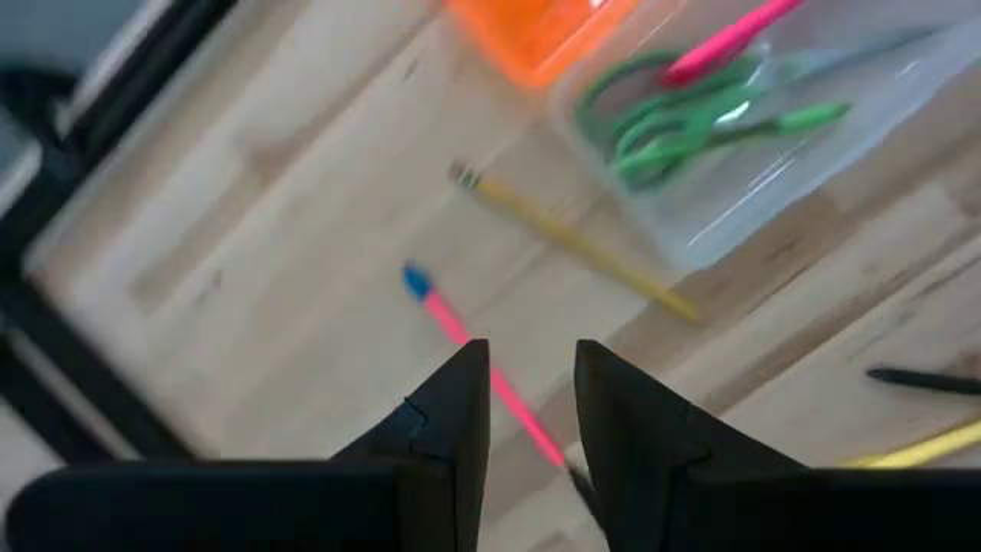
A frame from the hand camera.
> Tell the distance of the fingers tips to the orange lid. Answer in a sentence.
From the end effector fingertips to the orange lid it is 24.4 cm.
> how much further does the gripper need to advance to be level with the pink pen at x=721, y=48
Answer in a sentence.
Along where the gripper points, the separation between its tips and the pink pen at x=721, y=48 is 21.4 cm.
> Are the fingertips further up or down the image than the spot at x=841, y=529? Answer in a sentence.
In the image, the fingertips appear further up.
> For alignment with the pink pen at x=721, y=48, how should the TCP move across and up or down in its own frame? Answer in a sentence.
The sideways and vertical offset from the gripper's axis to the pink pen at x=721, y=48 is 11.9 cm to the right and 8.4 cm up.
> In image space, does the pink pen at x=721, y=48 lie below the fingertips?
No.
